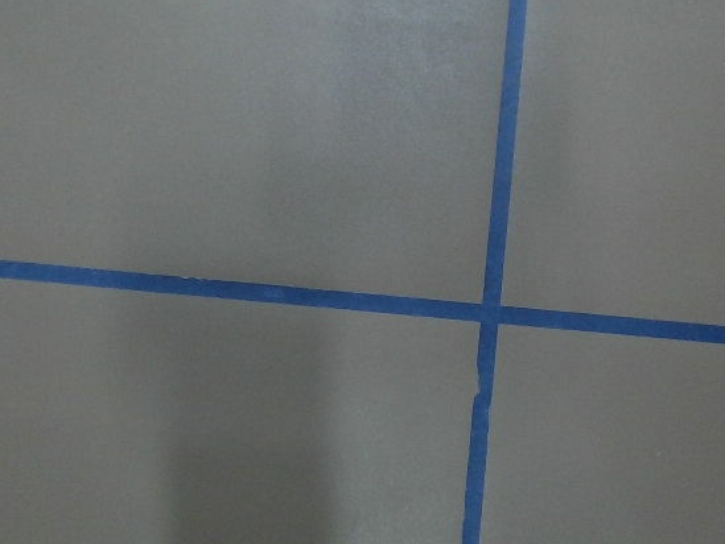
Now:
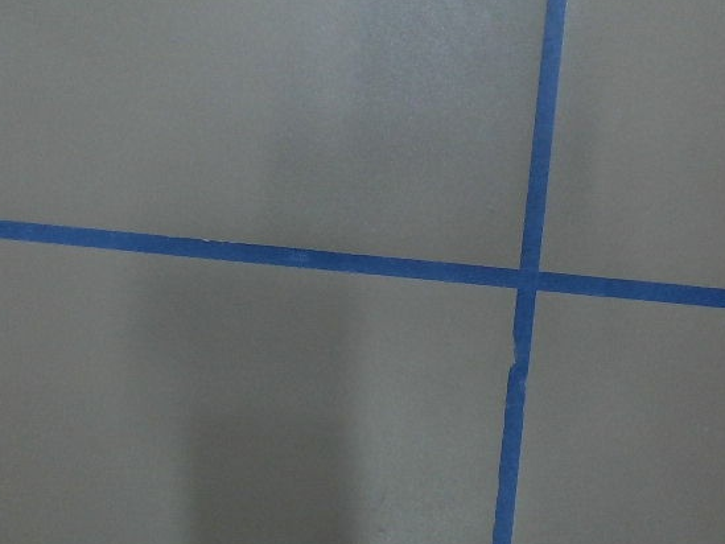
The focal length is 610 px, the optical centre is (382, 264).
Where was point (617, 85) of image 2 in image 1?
[571, 131]
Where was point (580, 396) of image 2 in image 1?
[540, 423]
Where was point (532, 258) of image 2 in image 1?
[494, 293]
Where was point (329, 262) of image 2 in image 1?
[302, 297]
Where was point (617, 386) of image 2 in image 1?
[575, 413]
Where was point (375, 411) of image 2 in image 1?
[347, 440]
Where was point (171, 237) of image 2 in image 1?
[151, 274]
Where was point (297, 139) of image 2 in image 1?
[272, 181]
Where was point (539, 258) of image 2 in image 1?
[500, 293]
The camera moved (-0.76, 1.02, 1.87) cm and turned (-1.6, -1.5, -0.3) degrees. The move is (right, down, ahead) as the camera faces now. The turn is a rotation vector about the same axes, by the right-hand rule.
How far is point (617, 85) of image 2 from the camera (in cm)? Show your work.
Same point in image 1: (571, 131)
Lens distortion: small
Without the rotation = (571, 131) rotated by (1.6, 1.5, 0.3) degrees = (591, 113)
Parallax in y = 113 - 85 = 28 px
Pixels from centre = 113 - 264 = -151 px
Depth = (focal length * move down - pixels from centre * move ahead) / parallax = (610 * 1.02 - (-151) * 1.87) / 28 = (622.2 - (-282.37)) / 28 = 904.57 / 28 = 32.3 cm
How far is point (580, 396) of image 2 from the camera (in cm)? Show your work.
Same point in image 1: (540, 423)
Lens distortion: small
Without the rotation = (540, 423) rotated by (1.6, 1.5, 0.3) degrees = (555, 407)
Parallax in x = 555 - 580 = -25 px
Pixels from centre = 555 - 382 = 173 px
Depth = (focal length * move right - pixels from centre * move ahead) / parallax = (610 * (-0.76) - 173 * 1.87) / (-25) = (-463.6 - 323.51) / (-25) = -787.11 / (-25) = 31.5 cm
